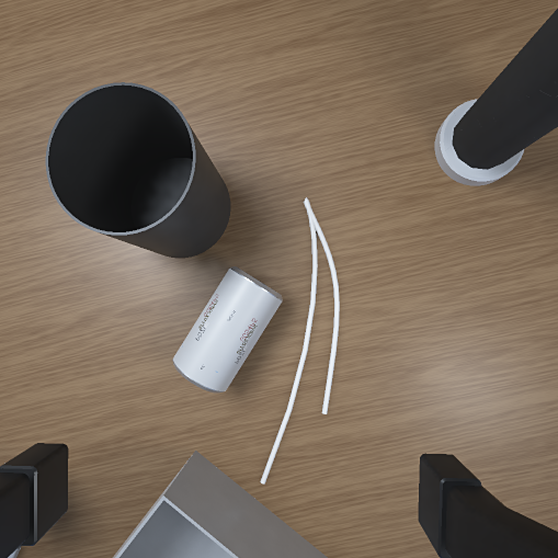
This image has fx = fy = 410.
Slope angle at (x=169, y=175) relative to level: 0°
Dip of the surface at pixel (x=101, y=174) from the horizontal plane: 90°
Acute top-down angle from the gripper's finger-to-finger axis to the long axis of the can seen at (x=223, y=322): 59°
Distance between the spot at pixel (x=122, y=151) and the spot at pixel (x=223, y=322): 20.0 cm
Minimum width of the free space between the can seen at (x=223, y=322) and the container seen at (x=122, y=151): 3.9 cm
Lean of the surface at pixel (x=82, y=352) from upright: 90°
